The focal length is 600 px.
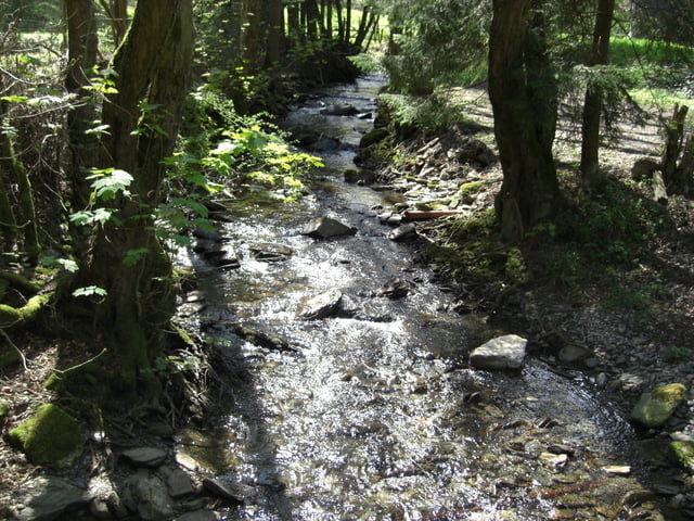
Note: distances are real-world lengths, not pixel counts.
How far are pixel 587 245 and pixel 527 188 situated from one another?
1.27 m

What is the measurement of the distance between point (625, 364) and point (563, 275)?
5.69 feet

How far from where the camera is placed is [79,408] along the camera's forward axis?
16.6ft

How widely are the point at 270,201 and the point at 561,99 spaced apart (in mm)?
6122

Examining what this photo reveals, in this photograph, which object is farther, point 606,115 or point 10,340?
point 606,115

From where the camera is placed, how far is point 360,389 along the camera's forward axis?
21.7 ft

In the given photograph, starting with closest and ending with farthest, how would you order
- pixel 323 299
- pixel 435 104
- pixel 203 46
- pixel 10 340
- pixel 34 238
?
1. pixel 10 340
2. pixel 34 238
3. pixel 323 299
4. pixel 435 104
5. pixel 203 46

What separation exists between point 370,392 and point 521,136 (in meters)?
4.88

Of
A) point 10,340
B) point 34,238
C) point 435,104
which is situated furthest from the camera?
point 435,104

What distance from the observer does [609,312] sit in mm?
7898

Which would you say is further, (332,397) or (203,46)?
(203,46)

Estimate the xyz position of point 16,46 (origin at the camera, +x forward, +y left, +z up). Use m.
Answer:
(5.92, 3.24, 2.10)

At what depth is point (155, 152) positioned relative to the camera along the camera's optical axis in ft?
18.1

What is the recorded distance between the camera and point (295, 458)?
17.9ft

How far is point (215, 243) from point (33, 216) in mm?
3993

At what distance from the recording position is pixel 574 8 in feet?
29.8

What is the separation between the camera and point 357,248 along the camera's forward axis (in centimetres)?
1046

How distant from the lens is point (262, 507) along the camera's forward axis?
4.82 metres

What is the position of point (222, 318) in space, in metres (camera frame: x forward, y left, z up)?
(7.85, 1.62, -0.76)

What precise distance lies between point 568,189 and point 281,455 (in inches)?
256

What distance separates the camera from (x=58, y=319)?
5535 mm

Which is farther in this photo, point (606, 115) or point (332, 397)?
point (606, 115)

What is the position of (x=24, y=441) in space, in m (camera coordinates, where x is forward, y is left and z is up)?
(4.48, 2.40, -1.34)
